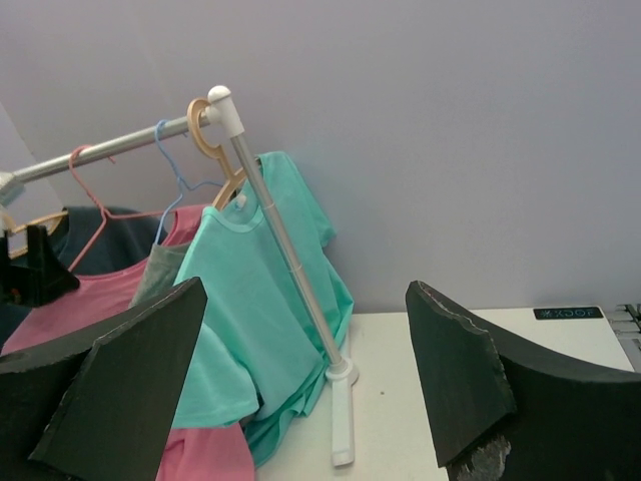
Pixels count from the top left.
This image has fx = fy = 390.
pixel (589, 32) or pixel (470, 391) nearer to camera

pixel (470, 391)

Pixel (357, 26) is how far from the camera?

around 59.6 cm

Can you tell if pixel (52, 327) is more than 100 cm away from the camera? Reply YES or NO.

NO

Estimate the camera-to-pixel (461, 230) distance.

around 73.6 cm

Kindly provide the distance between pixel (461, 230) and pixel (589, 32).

around 35.0 cm

